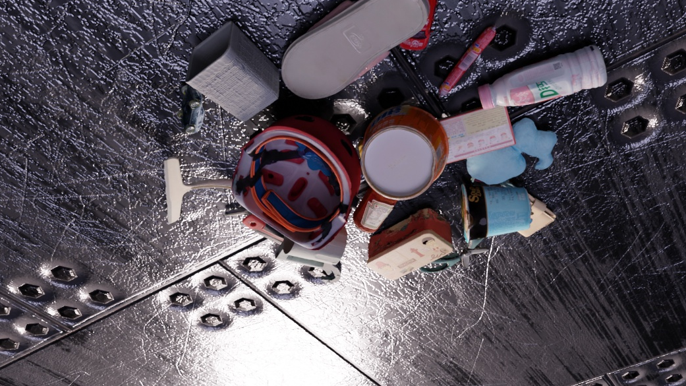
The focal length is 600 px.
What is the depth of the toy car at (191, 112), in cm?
98.2
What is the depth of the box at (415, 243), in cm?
121.3
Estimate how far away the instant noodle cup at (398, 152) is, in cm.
99.0
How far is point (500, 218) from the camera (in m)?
1.079
